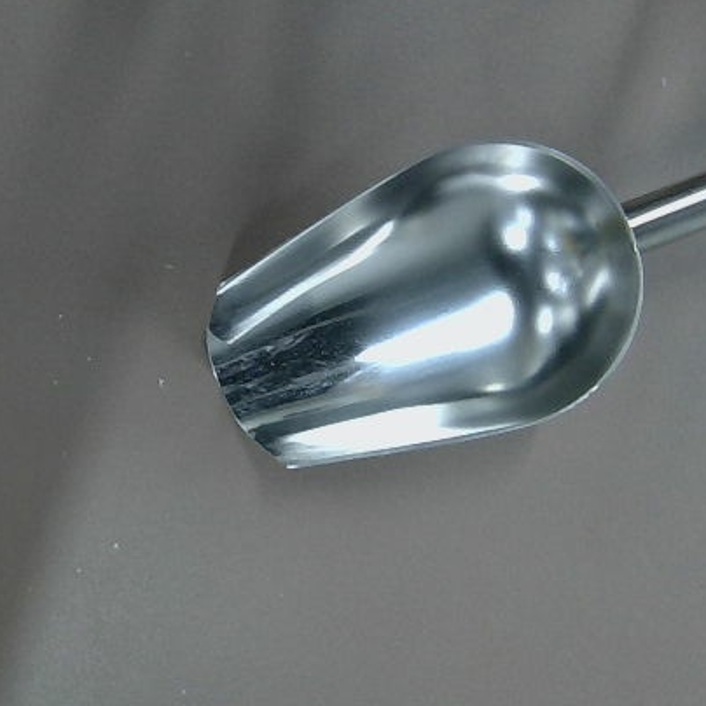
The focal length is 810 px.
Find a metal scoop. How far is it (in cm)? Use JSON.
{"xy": [456, 306], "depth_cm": 28.7}
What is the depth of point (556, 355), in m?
0.282
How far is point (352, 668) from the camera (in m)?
0.309
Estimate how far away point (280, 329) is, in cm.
29.1
